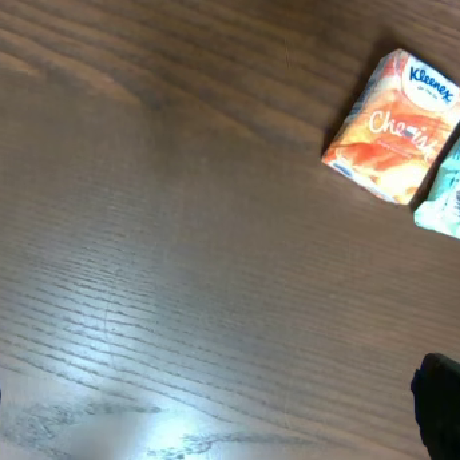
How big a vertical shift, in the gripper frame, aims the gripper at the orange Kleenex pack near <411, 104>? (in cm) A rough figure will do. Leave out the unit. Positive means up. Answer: 3
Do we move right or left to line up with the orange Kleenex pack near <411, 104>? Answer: right
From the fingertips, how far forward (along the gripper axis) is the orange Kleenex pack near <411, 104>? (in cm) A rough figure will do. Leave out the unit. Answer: 17
